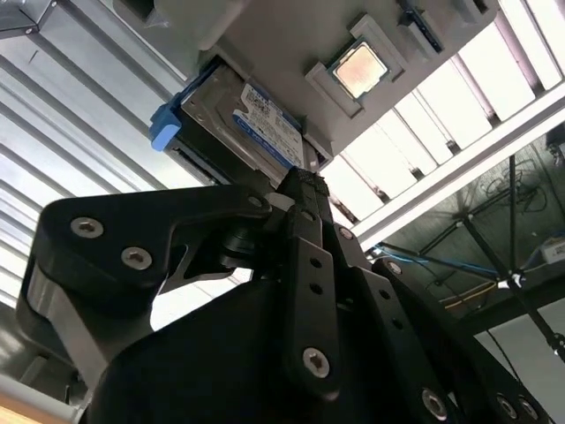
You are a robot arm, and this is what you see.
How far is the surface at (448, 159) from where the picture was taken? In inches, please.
13.3 inches.
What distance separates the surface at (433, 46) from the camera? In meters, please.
0.255 meters or so.
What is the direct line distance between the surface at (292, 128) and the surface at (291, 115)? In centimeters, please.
3.4 centimeters or so.
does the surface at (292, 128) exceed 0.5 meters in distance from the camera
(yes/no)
No.
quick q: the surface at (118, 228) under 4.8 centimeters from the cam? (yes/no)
No.
